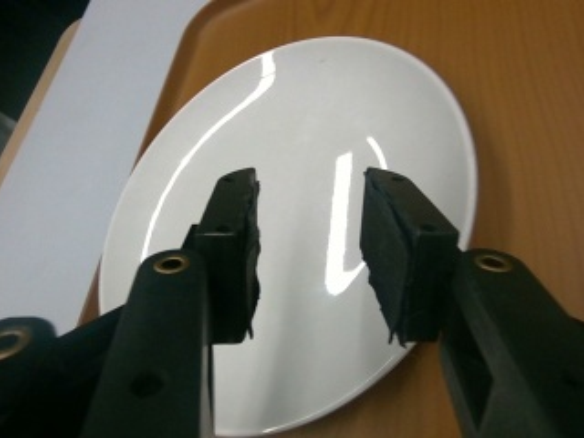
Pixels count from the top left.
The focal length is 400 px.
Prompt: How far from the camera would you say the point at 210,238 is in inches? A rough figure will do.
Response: 3 inches

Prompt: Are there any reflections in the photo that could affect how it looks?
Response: Yes, bright streaks of light reflect off the shiny surface of the plate.

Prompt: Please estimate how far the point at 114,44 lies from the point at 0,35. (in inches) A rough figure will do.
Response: 64 inches

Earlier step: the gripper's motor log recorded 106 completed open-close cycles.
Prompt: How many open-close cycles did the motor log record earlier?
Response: 106 cycles

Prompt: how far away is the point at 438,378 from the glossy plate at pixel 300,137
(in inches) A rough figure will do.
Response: 5 inches

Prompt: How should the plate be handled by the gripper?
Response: Grip it gently by the rim, since its smooth surface could slip.

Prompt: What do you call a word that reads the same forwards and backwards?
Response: A palindrome

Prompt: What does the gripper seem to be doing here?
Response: It seems to be hovering over a plate with its jaws open, perhaps to pick it up or after putting it down.

